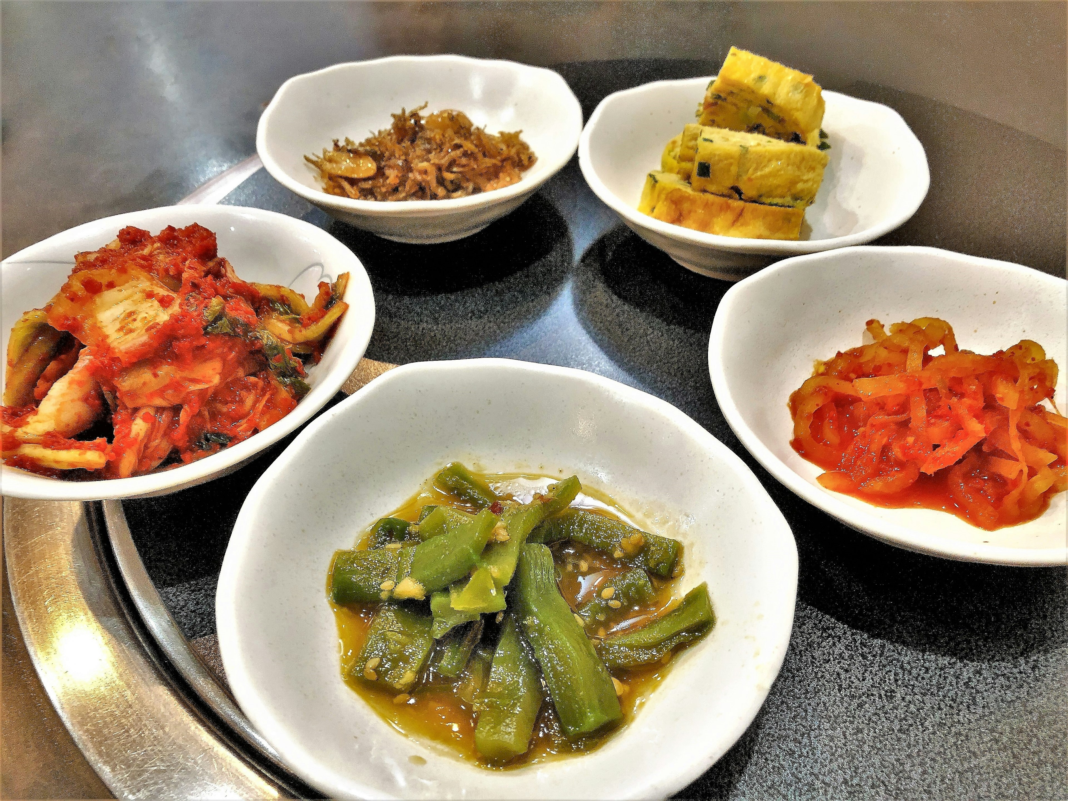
farther from camera: the braised green chili pepper @ (561, 647) or the white ceramic bowl @ (835, 216)? white ceramic bowl
Length of the white ceramic bowl @ (835, 216) (longest side), in centimeters? Roughly is fine. Leave out the unit. 13
